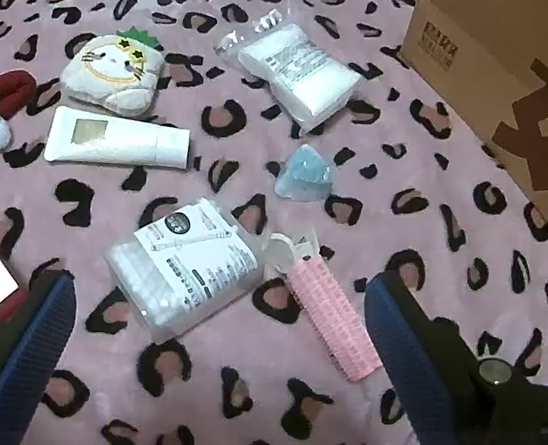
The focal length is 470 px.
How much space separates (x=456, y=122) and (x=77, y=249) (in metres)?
0.32

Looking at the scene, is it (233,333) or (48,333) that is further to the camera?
(233,333)

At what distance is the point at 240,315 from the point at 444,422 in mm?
217

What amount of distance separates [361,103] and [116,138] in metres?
0.20

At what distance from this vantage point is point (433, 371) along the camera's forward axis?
0.274ft

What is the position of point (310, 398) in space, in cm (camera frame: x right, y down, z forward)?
(2.4, 10.8, 27.2)

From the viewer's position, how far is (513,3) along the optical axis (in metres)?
0.27

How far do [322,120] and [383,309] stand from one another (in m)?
0.26

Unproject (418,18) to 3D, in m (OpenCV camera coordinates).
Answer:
(0.133, -0.174, 0.374)

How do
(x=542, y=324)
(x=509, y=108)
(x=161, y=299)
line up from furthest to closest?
(x=509, y=108) > (x=542, y=324) > (x=161, y=299)

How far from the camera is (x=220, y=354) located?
0.27 metres

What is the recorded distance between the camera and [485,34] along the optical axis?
31.6 cm

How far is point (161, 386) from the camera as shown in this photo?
0.26 meters

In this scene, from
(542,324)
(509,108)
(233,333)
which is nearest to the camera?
(233,333)

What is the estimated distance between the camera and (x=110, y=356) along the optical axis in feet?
0.85

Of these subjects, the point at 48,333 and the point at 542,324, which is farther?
the point at 542,324

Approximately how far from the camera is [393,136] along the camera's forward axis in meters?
0.37

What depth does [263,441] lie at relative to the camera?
256mm

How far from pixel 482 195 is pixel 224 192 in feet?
0.66

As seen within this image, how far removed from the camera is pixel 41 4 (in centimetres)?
39.7

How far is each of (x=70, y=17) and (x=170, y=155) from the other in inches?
7.98

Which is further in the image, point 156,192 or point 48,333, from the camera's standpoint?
point 156,192

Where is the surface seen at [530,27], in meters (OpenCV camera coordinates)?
(0.184, -0.126, 0.271)
